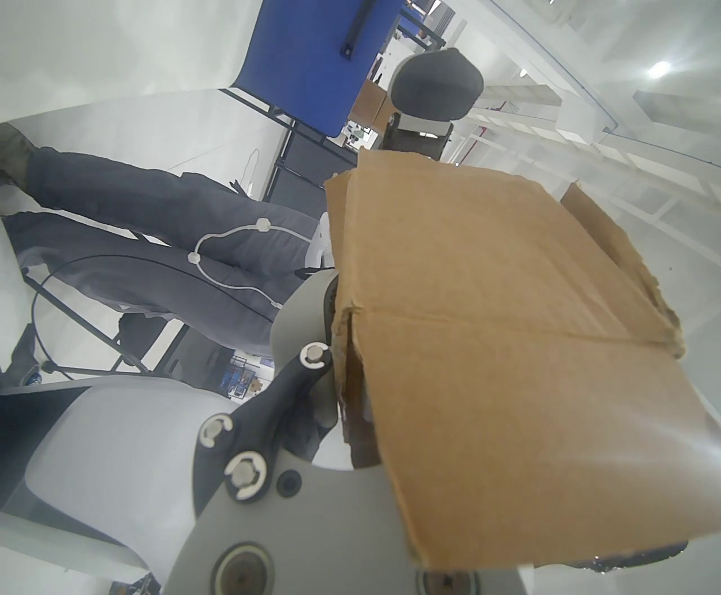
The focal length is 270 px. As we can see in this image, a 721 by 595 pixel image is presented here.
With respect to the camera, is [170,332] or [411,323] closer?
[411,323]

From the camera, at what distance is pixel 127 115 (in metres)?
1.04

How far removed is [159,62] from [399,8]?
43.0 centimetres

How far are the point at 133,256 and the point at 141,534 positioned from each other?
0.63 meters

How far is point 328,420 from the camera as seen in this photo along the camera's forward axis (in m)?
0.09

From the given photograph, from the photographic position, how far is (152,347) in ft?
4.29

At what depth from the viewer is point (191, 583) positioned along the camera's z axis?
0.04 meters

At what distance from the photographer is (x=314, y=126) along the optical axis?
536 mm

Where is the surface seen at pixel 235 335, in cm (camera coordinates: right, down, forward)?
(-30.1, 10.0, 70.8)

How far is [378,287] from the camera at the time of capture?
0.259ft

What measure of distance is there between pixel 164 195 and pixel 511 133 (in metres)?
8.05

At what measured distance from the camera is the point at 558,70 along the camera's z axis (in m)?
4.04

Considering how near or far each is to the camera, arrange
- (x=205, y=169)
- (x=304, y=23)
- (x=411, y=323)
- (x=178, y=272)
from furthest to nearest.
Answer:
(x=205, y=169), (x=178, y=272), (x=304, y=23), (x=411, y=323)

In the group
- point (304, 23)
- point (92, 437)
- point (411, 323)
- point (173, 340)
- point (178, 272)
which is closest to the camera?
point (411, 323)

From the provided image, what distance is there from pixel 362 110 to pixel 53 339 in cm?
152.5

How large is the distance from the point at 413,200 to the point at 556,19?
6456mm

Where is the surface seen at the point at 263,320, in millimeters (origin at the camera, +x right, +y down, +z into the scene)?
(-224, 59, 701)

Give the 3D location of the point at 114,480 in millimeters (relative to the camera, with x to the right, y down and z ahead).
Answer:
(-253, 197, 269)

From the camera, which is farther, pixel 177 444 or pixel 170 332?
pixel 170 332

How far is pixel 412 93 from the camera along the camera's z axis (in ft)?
0.56

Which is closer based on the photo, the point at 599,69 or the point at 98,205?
the point at 98,205

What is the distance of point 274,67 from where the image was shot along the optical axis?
0.45 metres

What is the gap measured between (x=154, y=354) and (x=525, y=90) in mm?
7659
